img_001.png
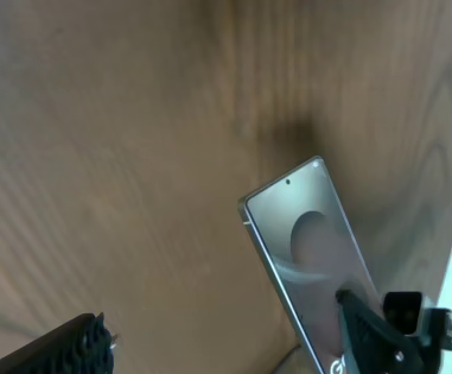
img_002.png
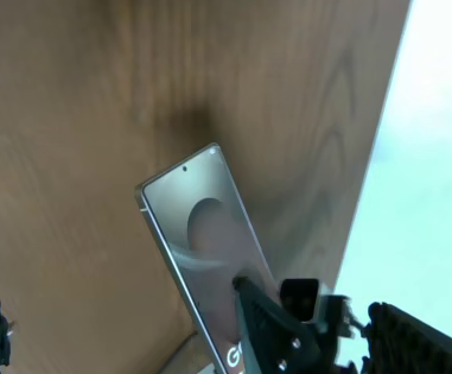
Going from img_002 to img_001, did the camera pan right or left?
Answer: left
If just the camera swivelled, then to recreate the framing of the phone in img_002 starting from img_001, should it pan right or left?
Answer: right
